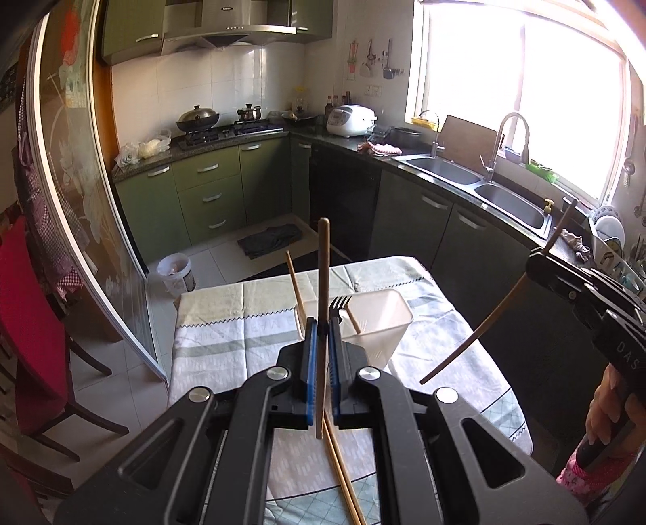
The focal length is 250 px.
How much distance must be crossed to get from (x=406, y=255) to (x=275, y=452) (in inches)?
42.37

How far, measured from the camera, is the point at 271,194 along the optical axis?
72.52 inches

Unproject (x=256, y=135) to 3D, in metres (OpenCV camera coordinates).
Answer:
(-0.436, -0.876, 1.482)

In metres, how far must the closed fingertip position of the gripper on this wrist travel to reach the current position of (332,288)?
0.415

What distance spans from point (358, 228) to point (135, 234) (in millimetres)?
1470

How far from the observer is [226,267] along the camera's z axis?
5.378 feet

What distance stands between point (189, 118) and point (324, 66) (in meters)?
1.223

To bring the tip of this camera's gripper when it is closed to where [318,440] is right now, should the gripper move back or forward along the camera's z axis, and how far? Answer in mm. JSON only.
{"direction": "forward", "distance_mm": 171}

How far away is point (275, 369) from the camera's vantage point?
8.1 cm

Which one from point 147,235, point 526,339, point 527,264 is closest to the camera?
point 527,264

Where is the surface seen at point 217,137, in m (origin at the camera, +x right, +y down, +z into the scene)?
(-0.715, -0.880, 1.449)

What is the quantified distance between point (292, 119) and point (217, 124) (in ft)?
2.146

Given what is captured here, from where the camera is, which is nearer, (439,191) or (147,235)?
(439,191)

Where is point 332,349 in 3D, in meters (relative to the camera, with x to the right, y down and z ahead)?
(0.005, 0.033, 0.095)

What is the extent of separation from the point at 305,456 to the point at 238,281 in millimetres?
1381

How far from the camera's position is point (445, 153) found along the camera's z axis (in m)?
1.215

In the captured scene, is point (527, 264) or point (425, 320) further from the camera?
point (425, 320)

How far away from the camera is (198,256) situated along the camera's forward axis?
5.601 ft

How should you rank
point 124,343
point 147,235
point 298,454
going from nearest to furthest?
1. point 298,454
2. point 124,343
3. point 147,235

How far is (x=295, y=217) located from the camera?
2050 mm

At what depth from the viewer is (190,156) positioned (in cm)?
129.5

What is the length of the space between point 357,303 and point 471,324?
92.0 centimetres

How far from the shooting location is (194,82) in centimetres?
136.7

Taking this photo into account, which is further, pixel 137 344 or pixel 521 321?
pixel 137 344

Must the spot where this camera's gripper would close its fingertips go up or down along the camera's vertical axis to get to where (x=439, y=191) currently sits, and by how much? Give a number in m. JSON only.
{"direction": "up", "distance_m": 0.330}

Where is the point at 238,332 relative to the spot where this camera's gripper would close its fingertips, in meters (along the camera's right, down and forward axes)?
(-0.157, 0.095, 0.313)

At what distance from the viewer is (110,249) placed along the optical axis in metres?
0.871
